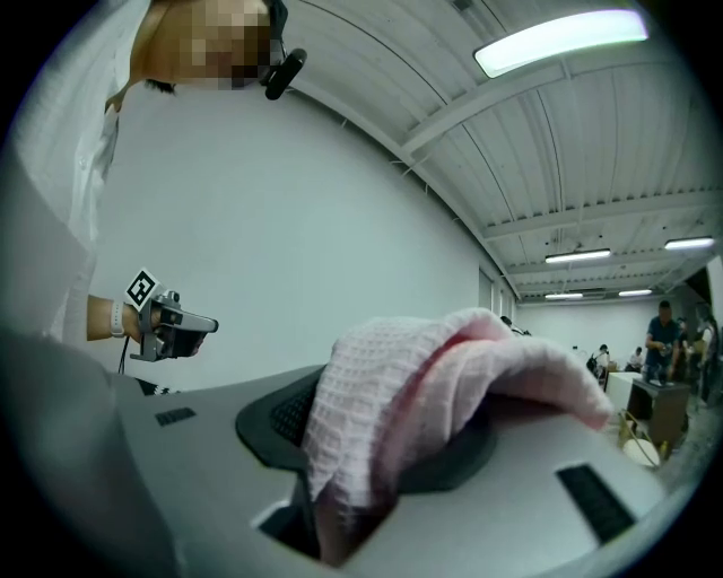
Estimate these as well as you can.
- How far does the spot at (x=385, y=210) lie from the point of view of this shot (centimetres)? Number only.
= 139.6
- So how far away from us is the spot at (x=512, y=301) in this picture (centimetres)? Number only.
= 437.7
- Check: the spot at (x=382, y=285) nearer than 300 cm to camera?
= yes
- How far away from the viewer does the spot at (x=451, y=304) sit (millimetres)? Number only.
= 1920
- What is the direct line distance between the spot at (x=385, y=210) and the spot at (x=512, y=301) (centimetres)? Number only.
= 551.3
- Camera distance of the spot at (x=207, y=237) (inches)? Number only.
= 26.3
